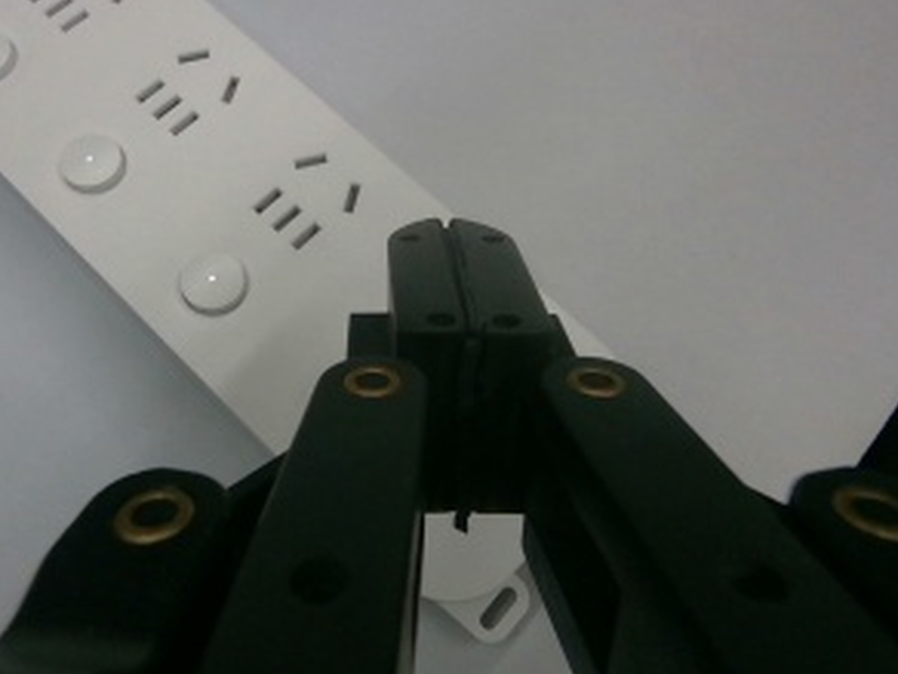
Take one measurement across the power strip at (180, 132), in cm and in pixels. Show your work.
Actual size: about 6.6 cm
Edges: (72, 241), (261, 52)
Size in the image = sqrt((261 - 72)^2 + (241 - 52)^2) = 267 px
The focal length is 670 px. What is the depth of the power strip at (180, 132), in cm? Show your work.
Depth = focal length * actual size / size in the image = 670 * 6.6 / 267 = 16.6 cm
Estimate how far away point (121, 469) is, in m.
0.164
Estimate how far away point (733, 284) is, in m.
0.190
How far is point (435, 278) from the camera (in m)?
0.097
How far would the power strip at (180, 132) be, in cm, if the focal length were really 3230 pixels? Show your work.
Depth = focal length * actual size / size in the image = 3230 * 6.6 / 267 = 79.8 cm
